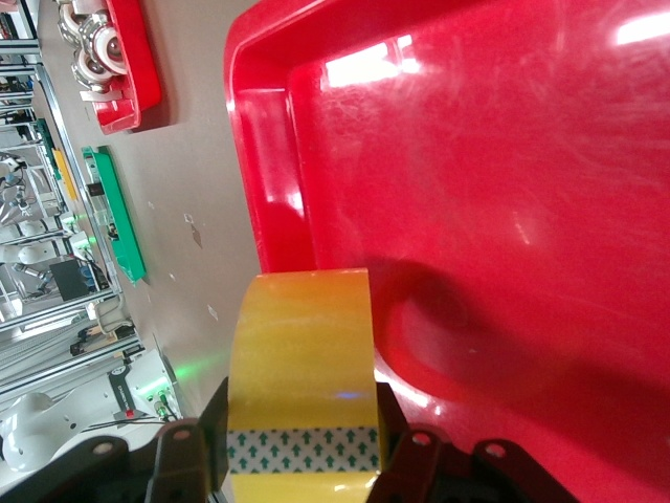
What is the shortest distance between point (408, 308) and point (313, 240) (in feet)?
0.27

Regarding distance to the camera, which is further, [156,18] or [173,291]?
[173,291]

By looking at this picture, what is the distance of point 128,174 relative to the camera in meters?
0.76

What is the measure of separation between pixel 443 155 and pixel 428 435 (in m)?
0.10

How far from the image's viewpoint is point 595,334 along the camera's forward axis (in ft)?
0.42

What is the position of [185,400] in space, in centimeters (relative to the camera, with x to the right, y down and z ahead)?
(-40.1, 38.9, 106.3)

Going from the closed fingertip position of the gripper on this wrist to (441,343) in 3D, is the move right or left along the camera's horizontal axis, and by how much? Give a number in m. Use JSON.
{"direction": "right", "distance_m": 0.059}

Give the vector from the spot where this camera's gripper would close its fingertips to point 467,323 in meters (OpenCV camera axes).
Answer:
(0.066, -0.030, 0.008)

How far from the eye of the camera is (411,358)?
0.691ft

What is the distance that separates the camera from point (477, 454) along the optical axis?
0.341ft

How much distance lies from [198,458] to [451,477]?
0.217 feet

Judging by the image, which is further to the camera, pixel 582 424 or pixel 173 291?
pixel 173 291

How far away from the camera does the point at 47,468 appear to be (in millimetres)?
102

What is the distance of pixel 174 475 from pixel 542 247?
0.411ft

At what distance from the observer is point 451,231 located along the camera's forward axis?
163mm

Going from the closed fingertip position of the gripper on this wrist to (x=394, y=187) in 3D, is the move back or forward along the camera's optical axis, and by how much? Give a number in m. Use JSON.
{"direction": "forward", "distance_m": 0.019}

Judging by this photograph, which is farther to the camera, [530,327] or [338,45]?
[338,45]

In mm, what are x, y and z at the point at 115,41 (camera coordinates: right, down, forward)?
(-220, -210, 398)

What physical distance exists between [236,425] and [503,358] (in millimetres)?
105

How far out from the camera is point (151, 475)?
10.5 cm

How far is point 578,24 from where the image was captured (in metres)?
0.11

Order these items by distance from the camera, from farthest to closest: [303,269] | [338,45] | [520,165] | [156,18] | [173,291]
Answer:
[173,291]
[156,18]
[303,269]
[338,45]
[520,165]

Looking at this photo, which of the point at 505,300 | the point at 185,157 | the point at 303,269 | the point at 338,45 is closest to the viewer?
the point at 505,300

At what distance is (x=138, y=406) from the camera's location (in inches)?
44.26

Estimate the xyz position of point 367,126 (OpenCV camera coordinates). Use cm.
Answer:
(1.4, -5.8, 18.5)

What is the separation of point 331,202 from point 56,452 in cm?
112.3

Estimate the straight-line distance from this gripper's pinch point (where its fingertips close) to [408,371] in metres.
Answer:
0.07
